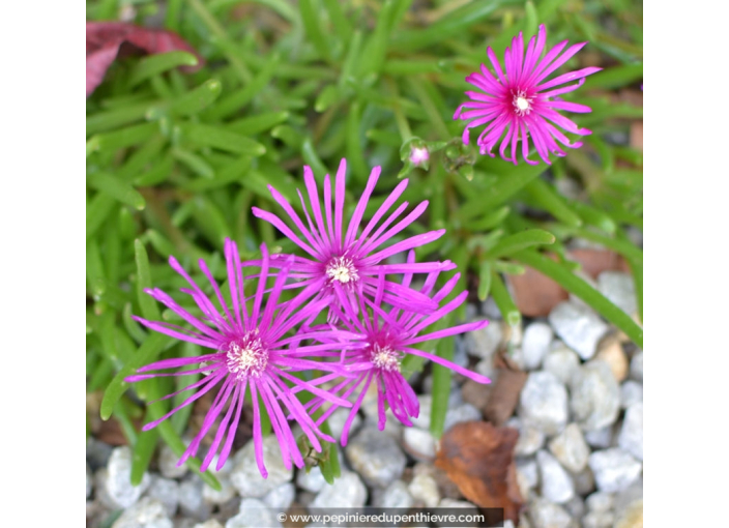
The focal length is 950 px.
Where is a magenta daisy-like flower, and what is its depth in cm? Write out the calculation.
Pixel: (246, 358)
Edges: (201, 261), (288, 466)
Apparent span = √((288 - 201)² + (466 - 261)²) = 223 px
Real span ≈ 4.6 cm
Depth = focal length · real span / apparent span = 950 · 4.6 / 223 = 19.6 cm
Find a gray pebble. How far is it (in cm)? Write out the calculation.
Pixel: (594, 396)
Edges: (593, 360), (594, 430)
Apparent span = √((594 - 593)² + (430 - 360)²) = 70 px
Real span ≈ 1.8 cm
Depth = focal length · real span / apparent span = 950 · 1.8 / 70 = 24.4 cm
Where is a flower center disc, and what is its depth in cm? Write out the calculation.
Pixel: (246, 356)
Edges: (239, 379), (256, 331)
Apparent span = √((256 - 239)² + (379 - 331)²) = 51 px
Real span ≈ 1.0 cm
Depth = focal length · real span / apparent span = 950 · 1.0 / 51 = 18.6 cm
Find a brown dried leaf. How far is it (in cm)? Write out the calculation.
Pixel: (126, 46)
Edges: (86, 51), (188, 44)
Apparent span = √((188 - 86)² + (51 - 44)²) = 102 px
Real span ≈ 2.7 cm
Depth = focal length · real span / apparent span = 950 · 2.7 / 102 = 25.1 cm
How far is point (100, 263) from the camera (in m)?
0.240
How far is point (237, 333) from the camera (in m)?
0.197
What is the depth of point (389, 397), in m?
0.196
